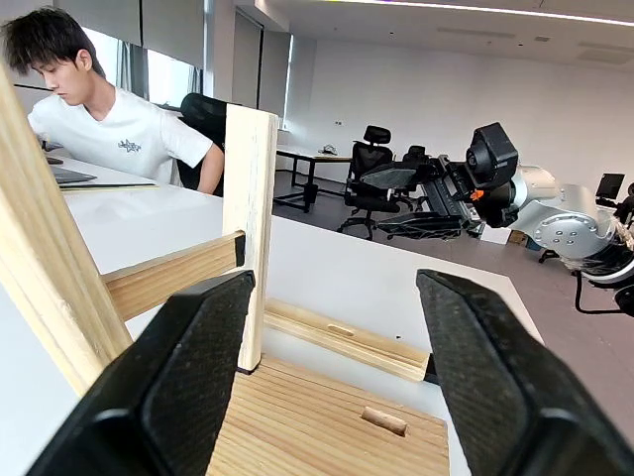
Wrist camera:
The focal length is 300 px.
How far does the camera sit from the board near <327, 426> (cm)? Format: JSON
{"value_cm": 21.1}
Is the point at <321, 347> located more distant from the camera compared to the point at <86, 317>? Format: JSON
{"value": true}
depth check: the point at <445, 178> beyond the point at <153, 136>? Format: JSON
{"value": false}
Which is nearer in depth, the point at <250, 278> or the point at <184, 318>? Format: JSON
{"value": "point at <184, 318>"}
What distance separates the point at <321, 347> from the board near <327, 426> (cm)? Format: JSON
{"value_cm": 11.2}
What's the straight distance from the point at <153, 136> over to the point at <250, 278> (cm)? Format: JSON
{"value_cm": 113.8}
